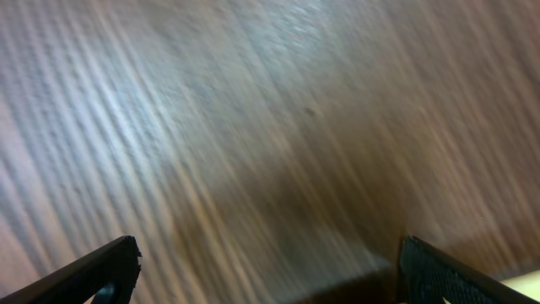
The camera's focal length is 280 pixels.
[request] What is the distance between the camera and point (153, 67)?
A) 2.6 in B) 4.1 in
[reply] B
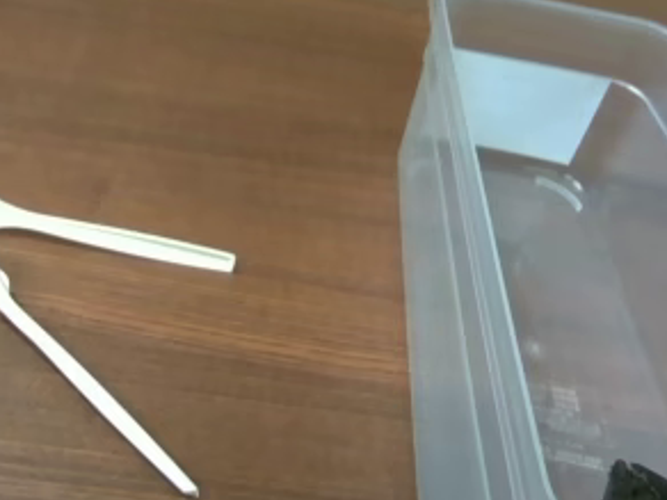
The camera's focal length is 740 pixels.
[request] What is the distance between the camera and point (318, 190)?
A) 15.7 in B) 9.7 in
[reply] A
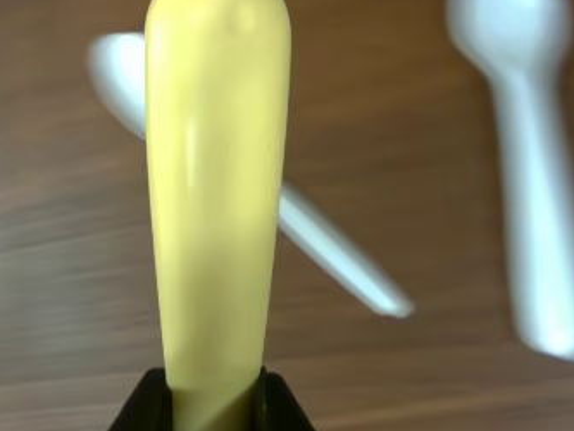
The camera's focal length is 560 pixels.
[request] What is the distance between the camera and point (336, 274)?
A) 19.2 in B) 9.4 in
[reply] B
